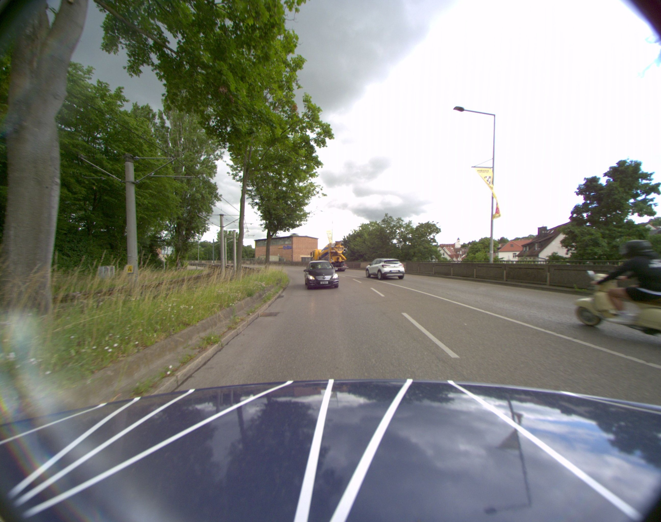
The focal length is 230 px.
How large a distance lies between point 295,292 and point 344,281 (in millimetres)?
6255

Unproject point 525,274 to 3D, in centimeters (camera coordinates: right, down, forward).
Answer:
(883, 49, 1057)

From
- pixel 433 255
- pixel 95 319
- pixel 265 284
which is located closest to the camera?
pixel 95 319

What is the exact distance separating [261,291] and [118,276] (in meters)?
20.4

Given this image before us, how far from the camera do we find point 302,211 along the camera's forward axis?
57.5 feet

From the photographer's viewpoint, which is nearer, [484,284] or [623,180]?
[484,284]

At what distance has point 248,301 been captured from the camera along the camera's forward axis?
764cm

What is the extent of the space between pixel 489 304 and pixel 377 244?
100 feet

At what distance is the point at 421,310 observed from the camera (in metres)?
7.39

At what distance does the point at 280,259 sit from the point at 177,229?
3703 cm

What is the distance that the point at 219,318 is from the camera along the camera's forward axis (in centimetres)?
543

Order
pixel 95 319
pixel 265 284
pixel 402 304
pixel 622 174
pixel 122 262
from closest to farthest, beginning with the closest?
1. pixel 95 319
2. pixel 402 304
3. pixel 265 284
4. pixel 622 174
5. pixel 122 262

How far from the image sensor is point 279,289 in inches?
492

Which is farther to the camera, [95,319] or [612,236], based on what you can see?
[612,236]

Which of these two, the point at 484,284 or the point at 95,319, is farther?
the point at 484,284

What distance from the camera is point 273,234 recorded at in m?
18.1

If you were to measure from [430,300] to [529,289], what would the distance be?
188 inches

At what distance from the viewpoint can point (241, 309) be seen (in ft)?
22.1

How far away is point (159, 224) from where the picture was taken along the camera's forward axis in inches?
998

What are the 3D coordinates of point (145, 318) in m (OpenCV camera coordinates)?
(-2.83, 0.84, 3.53)

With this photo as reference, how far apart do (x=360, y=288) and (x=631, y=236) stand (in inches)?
592

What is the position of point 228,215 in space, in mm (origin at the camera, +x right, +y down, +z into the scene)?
(-11325, -5262, 25421)

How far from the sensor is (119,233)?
21283mm
